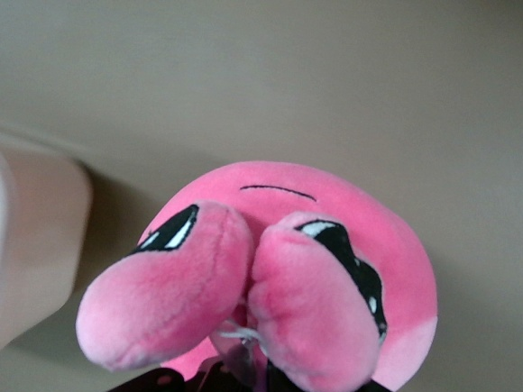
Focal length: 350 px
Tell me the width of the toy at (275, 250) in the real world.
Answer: around 7.5 cm
